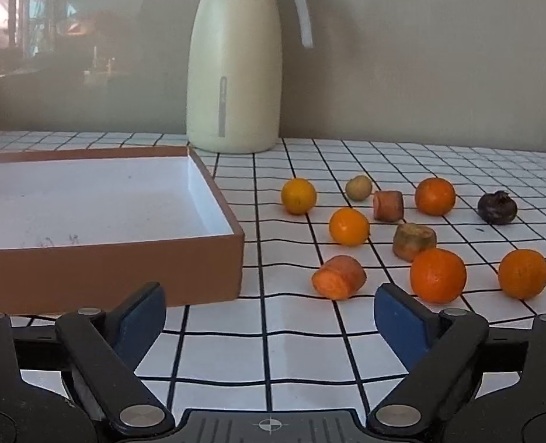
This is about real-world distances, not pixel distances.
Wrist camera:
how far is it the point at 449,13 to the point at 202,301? 66.3cm
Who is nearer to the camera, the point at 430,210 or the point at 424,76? the point at 430,210
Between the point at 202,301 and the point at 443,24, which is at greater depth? the point at 443,24
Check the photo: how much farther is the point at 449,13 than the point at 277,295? 36.5cm
